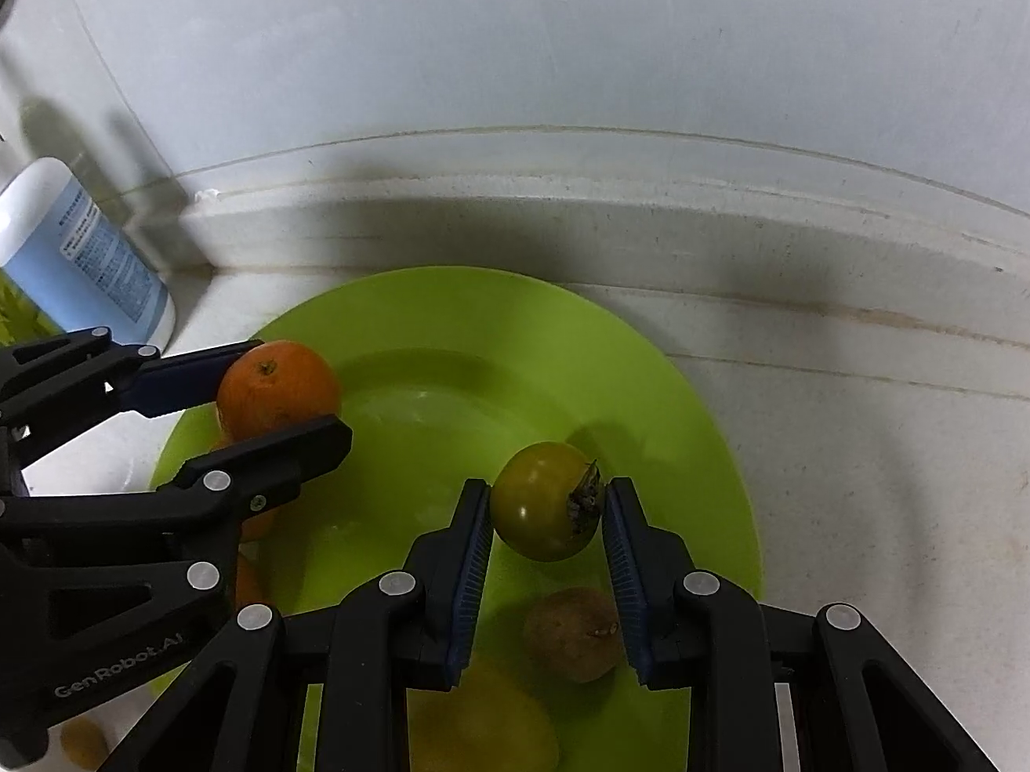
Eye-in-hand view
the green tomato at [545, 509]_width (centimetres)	2.7
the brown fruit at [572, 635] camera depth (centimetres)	10.2
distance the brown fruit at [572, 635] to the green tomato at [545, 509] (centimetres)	3.2
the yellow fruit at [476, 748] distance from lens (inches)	2.9
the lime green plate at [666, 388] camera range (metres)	0.142
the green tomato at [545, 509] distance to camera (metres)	0.106
